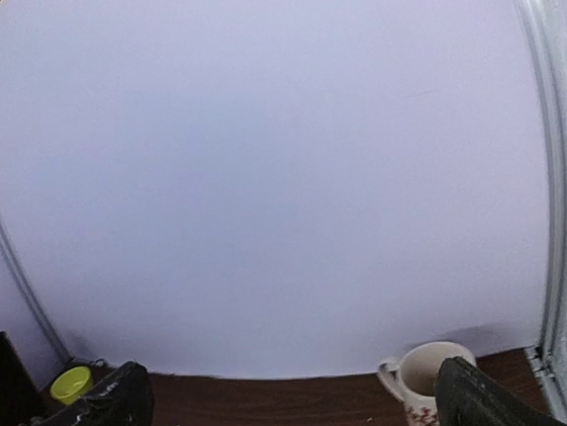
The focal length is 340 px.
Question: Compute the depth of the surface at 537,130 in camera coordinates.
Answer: Somewhere near 35.2 centimeters.

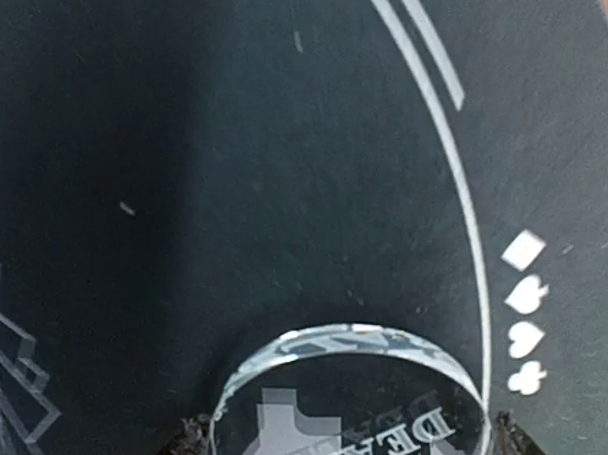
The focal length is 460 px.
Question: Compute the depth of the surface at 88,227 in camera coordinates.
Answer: Somewhere near 9.5 centimeters.

